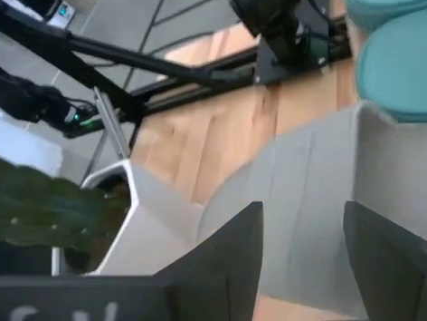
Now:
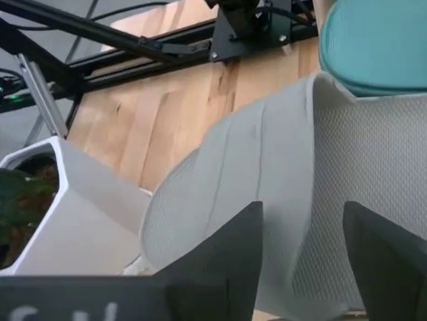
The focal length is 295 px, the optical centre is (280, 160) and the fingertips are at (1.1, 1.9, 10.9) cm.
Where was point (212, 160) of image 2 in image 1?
[261, 178]
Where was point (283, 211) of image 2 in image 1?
[322, 224]
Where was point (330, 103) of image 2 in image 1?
[374, 129]
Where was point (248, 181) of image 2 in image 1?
[293, 196]
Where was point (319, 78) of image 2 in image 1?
[365, 109]
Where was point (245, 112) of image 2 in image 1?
[294, 135]
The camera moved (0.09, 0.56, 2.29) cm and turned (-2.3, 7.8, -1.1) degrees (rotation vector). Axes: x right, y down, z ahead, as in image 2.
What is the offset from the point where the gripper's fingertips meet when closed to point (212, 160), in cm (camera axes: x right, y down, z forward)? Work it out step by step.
In image 1: (261, 178)
Lens distortion: small, but the parallax is too slight for a reliable depth
Estimated depth: about 14.7 cm
Right of the camera = (x - centre x) * depth / focal length = (212 - 280) * 14.7 / 295 = -3.4 cm
Down from the camera = (y - centre y) * depth / focal length = (160 - 160) * 14.7 / 295 = 0.0 cm
From the fingertips = (right, down, depth) - fingertips = (-3.4, 0.0, 14.7) - (1.1, 1.9, 10.9) = (-4.5, -1.9, 3.8) cm
Would closing now pinch that exact spot? no
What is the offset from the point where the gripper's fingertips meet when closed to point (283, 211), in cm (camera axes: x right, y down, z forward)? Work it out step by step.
In image 1: (322, 224)
Lens distortion: small
Without the rotation = (322, 224) rotated by (2.3, -7.8, 1.1) degrees = (280, 212)
Shift in x = 280 - 283 = -3 px, too small to triangulate
Estimated depth: about 11.3 cm
Right of the camera = (x - centre x) * depth / focal length = (283 - 280) * 11.3 / 295 = 0.1 cm
Down from the camera = (y - centre y) * depth / focal length = (211 - 160) * 11.3 / 295 = 2.0 cm
From the fingertips = (right, down, depth) - fingertips = (0.1, 2.0, 11.3) - (1.1, 1.9, 10.9) = (-1.0, 0.1, 0.4) cm
Would closing now pinch that exact spot? yes
